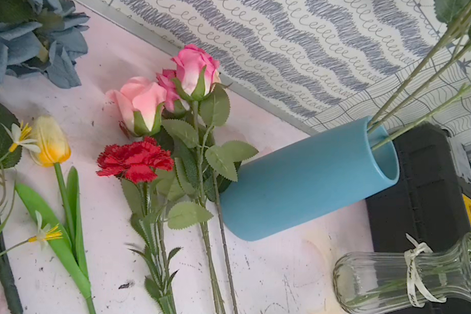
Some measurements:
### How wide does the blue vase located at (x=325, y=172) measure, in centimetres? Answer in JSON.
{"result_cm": 8.2}

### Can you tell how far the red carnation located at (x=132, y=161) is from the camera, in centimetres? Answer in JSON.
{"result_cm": 32.6}

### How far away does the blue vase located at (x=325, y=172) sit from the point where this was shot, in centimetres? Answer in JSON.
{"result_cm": 35.3}

